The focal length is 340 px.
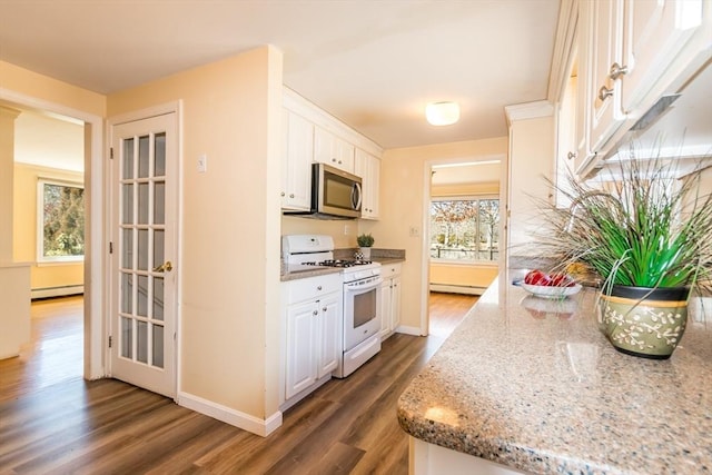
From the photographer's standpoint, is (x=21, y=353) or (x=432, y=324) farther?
(x=432, y=324)

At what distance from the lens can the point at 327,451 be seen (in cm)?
186

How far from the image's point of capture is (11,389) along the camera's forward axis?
2471mm

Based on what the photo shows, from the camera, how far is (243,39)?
1907 millimetres

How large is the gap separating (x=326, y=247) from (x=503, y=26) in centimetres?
233

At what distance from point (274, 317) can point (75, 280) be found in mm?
6203

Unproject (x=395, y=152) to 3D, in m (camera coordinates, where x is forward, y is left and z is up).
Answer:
(4.27, -0.49, 1.05)

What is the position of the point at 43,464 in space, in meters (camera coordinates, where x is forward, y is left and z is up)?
(1.69, 1.54, -1.12)

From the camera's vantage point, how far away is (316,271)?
2.43 meters

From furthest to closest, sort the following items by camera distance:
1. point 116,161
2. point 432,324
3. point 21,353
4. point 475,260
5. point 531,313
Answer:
point 475,260 > point 432,324 > point 21,353 > point 116,161 > point 531,313

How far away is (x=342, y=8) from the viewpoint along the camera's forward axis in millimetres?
1635

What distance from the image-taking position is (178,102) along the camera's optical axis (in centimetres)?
232

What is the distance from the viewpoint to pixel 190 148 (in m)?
2.27

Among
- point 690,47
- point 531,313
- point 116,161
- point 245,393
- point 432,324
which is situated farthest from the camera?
point 432,324

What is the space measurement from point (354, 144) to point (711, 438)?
3.46 m

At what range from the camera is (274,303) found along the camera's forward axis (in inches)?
79.9

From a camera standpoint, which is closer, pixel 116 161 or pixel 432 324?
pixel 116 161

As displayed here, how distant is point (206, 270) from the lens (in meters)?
2.21

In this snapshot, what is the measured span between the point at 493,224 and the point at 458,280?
130 centimetres

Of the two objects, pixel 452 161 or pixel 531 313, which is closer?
pixel 531 313

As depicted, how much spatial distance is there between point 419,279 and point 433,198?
340 cm

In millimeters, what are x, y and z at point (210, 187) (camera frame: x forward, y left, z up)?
(2188, 927, 320)

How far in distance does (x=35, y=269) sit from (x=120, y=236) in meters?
4.64
